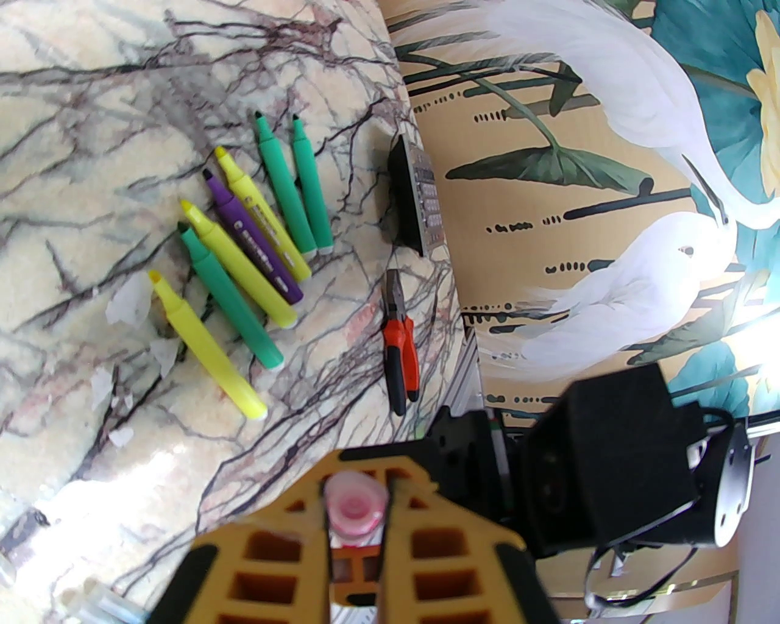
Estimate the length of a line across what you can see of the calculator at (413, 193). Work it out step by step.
Actual size ≈ 13.6 cm
Edges: (404, 134), (424, 256)
Size in pixels = √((424 − 404)² + (256 − 134)²) = 124 px
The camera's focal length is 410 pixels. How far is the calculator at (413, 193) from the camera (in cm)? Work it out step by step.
Distance = focal length × actual size / size in pixels = 410 × 13.6 / 124 = 45.0 cm
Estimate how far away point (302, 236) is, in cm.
31.0
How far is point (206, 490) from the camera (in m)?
0.226
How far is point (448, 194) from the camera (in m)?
0.666
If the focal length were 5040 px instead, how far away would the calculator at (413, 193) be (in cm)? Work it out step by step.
Distance = focal length × actual size / size in pixels = 5040 × 13.6 / 124 = 552.8 cm
